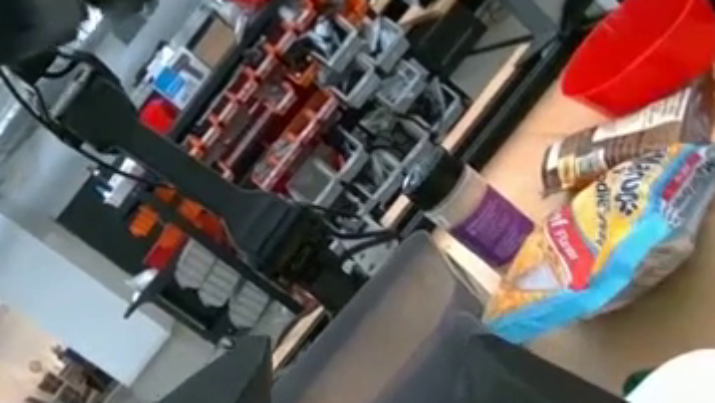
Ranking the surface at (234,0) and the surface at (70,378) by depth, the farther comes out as the surface at (70,378).
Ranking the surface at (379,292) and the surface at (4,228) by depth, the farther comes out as the surface at (4,228).
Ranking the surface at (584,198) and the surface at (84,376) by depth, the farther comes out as the surface at (84,376).
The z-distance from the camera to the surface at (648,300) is 0.4 m.
